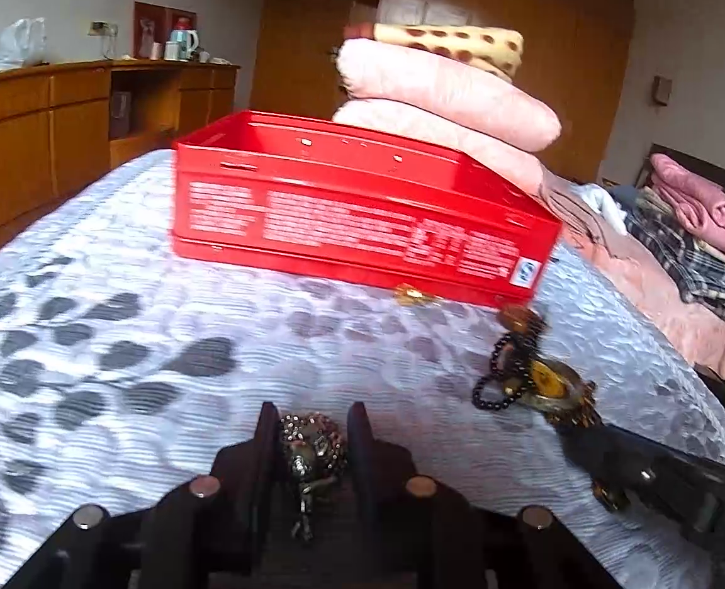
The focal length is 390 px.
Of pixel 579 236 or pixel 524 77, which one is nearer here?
pixel 579 236

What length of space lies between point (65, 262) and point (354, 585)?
8.61 inches

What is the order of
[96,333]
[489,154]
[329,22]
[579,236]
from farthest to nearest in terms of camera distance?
[329,22]
[489,154]
[579,236]
[96,333]

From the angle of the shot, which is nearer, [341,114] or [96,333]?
[96,333]

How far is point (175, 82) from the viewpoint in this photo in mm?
1852

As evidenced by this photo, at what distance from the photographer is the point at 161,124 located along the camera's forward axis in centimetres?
196.0

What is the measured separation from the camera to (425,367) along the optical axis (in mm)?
175

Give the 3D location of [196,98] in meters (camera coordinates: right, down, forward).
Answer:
(-1.031, -1.306, 2.123)

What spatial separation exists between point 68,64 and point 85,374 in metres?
1.716

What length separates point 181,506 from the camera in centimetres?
6.5

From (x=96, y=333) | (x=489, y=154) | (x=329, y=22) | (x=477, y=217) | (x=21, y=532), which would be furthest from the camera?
(x=329, y=22)

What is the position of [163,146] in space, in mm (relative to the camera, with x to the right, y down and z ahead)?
(-1112, -882, 1904)

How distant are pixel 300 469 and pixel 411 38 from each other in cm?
114.6

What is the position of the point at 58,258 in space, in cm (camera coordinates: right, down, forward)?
(-18.0, -2.6, 17.8)

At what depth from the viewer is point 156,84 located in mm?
1825

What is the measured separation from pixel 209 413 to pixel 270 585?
6.5 cm

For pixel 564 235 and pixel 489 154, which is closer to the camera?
pixel 564 235

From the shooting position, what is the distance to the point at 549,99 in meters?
2.896

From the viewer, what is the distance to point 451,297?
0.786 feet

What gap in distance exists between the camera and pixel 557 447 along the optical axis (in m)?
0.148

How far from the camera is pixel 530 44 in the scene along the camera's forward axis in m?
2.691

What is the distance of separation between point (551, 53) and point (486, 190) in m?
3.536
